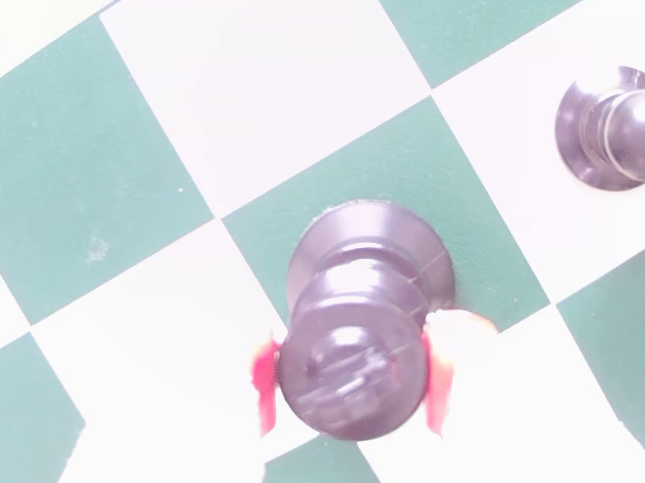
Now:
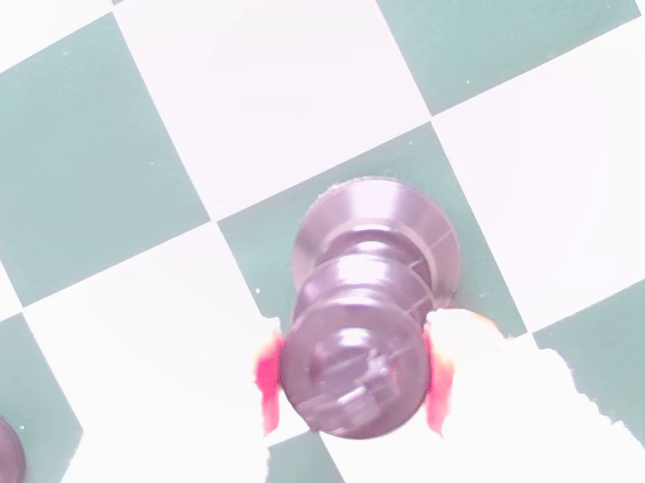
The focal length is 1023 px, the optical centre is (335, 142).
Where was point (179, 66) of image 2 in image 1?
[100, 382]
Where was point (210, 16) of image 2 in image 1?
[122, 335]
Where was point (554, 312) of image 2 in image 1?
out of view
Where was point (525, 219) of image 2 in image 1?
out of view
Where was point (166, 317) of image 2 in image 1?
out of view
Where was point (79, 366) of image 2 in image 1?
out of view
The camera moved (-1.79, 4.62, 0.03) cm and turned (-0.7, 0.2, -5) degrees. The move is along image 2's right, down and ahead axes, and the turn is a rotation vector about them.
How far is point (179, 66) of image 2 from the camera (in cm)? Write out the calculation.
Same point in image 1: (100, 382)
Lens distortion: too large to triangulate
Depth by eye ~ 16.0 cm
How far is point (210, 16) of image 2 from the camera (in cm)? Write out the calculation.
Same point in image 1: (122, 335)
Lens distortion: too large to triangulate
Depth by eye ~ 15.9 cm
